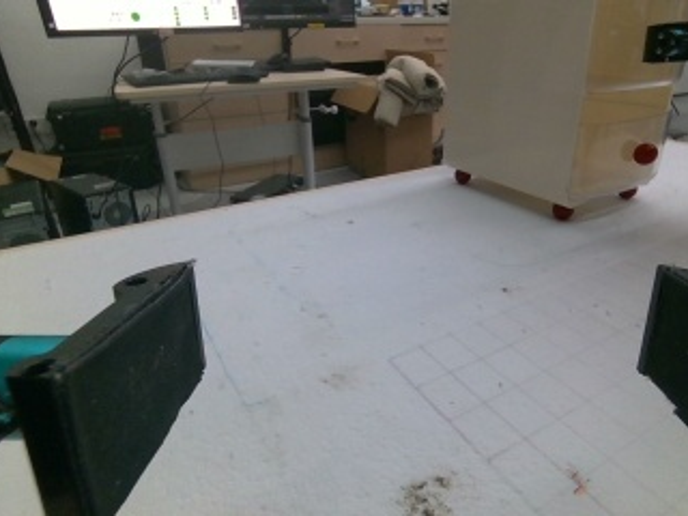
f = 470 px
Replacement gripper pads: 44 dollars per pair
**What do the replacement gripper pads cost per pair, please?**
44 dollars

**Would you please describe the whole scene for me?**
A white surface with a faint drawn grid and some dark smudges fills the foreground, with a black gripper finger on either side. A cream unit with red round feet stands at the upper right. Behind it are a desk with monitors, cardboard boxes and some dark electronic equipment.

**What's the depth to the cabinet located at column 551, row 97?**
Estimated at 0.355 meters.

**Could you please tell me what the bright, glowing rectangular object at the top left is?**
A computer monitor.

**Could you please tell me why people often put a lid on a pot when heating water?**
A lid keeps heat in, so the water boils sooner.

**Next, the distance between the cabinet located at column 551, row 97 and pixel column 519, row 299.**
My estimate is 0.176 meters.

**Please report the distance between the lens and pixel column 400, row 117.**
2.375 meters or so.

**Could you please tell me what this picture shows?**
It shows a robot gripper's two black fingers above a white tabletop, with a cream-coloured drawer unit on the table and a cluttered workspace behind it.

